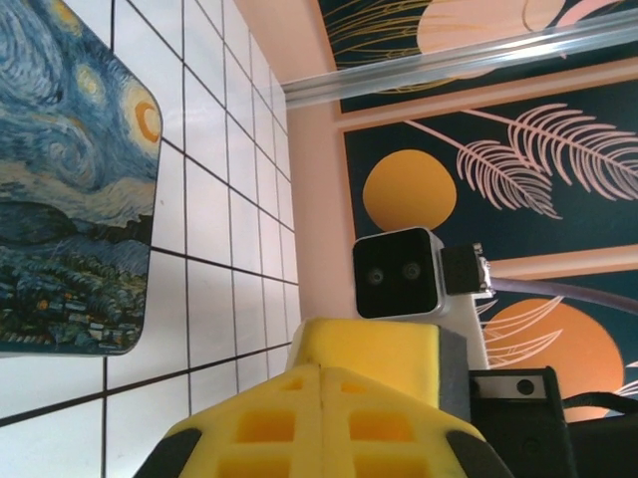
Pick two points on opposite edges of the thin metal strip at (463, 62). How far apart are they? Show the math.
Actual span ~ 4.8 cm
Edges: (460, 48), (465, 72)
Apparent span = sqrt((465 - 460)**2 + (72 - 48)**2) = 25 px
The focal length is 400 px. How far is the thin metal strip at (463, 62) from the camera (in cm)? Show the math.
Distance = focal length * actual span / apparent span = 400 * 4.8 / 25 = 76.8 cm
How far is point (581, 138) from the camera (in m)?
0.730
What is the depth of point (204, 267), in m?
0.389
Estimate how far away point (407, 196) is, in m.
0.782
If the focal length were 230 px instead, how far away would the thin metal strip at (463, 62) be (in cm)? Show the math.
Distance = focal length * actual span / apparent span = 230 * 4.8 / 25 = 44.2 cm
